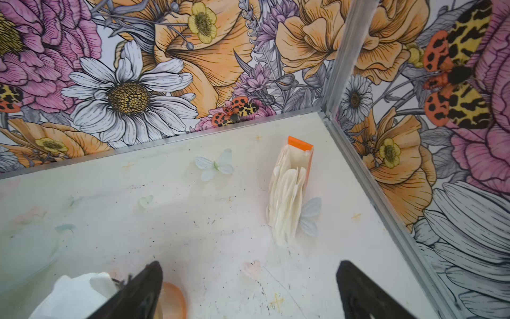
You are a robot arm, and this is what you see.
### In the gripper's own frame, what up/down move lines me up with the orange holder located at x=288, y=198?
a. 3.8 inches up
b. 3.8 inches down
b.

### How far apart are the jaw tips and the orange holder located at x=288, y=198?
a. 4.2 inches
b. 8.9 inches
b.

